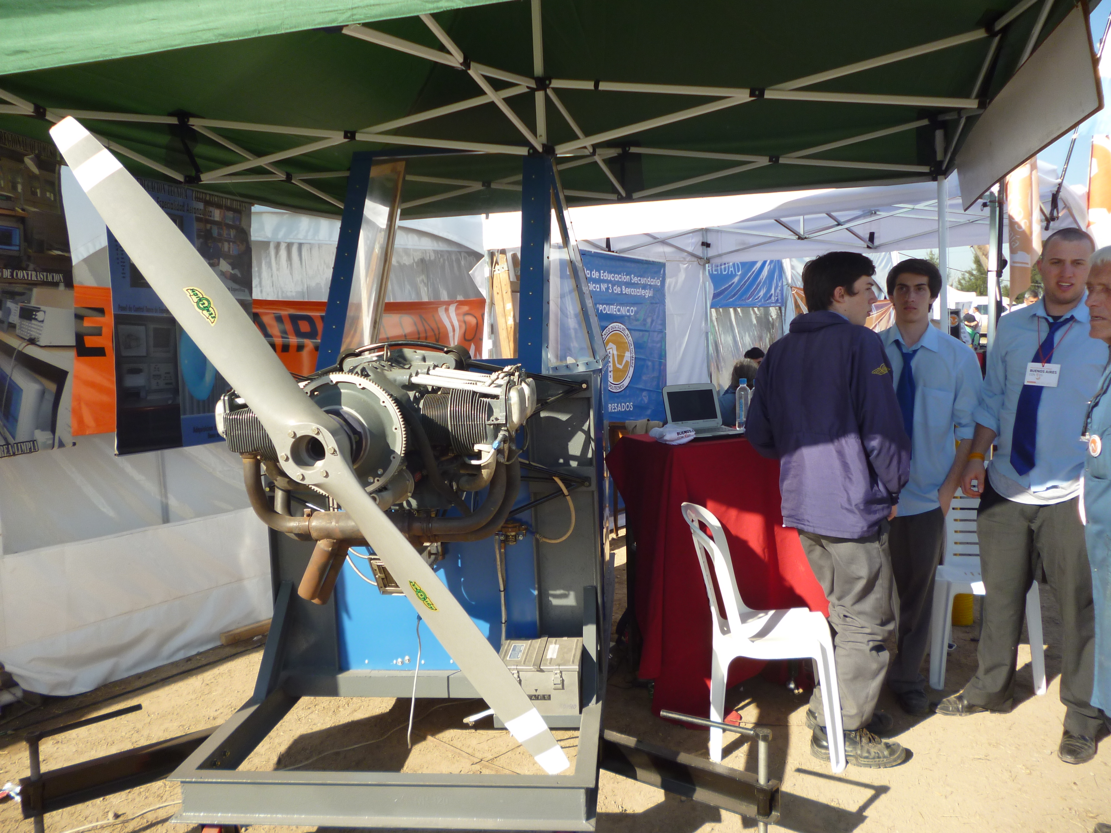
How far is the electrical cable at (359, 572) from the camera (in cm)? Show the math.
Edge pixels: (348, 549), (376, 584)
True size ≈ 13.2 cm
Size in the image = √((376 - 348)² + (584 - 549)²) = 45 px
Focal length ≈ 900 px
Distance = focal length · true size / size in the image = 900 · 13.2 / 45 = 264.0 cm
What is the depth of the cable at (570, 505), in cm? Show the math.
Edge pixels: (560, 478), (539, 541)
True size ≈ 21.8 cm
Size in the image = √((560 - 539)² + (541 - 478)²) = 66 px
Distance = focal length · true size / size in the image = 900 · 21.8 / 66 = 297.3 cm
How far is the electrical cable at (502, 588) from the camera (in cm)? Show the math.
Edge pixels: (499, 535), (501, 645)
True size ≈ 37.1 cm
Size in the image = √((501 - 499)² + (645 - 535)²) = 110 px
Distance = focal length · true size / size in the image = 900 · 37.1 / 110 = 303.5 cm
